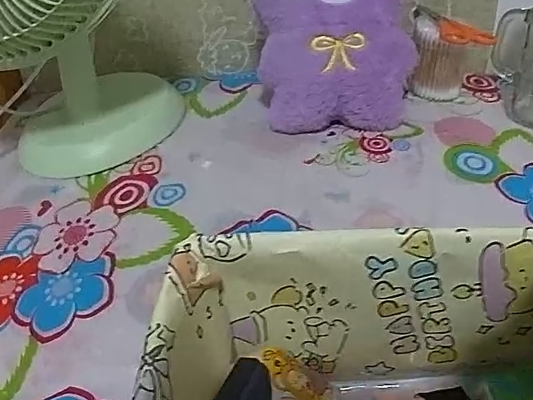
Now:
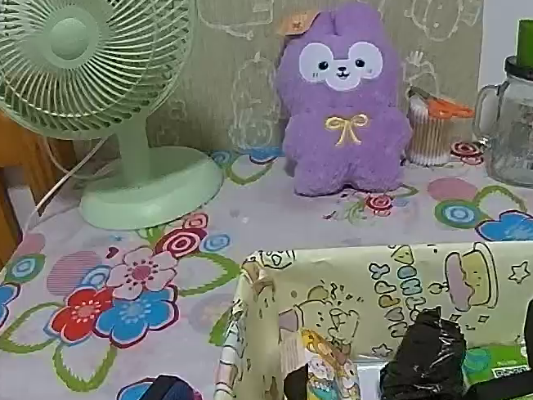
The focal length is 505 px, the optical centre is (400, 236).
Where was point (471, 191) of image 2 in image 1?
[487, 134]
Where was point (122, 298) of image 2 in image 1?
[49, 271]
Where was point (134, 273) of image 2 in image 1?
[66, 236]
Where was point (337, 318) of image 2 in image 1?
[315, 329]
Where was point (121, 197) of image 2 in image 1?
[63, 136]
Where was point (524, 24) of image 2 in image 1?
out of view
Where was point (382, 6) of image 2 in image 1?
out of view
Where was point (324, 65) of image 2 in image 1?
out of view
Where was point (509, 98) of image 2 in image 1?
out of view
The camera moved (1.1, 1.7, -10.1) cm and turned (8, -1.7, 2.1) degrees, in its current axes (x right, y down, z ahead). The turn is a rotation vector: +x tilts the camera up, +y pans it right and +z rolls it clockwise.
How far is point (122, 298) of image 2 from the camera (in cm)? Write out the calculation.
Same point in image 1: (49, 271)
Lens distortion: too large to triangulate
Depth ≈ 37.3 cm
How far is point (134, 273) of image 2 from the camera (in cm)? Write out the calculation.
Same point in image 1: (66, 236)
Lens distortion: too large to triangulate
Depth ≈ 40.3 cm
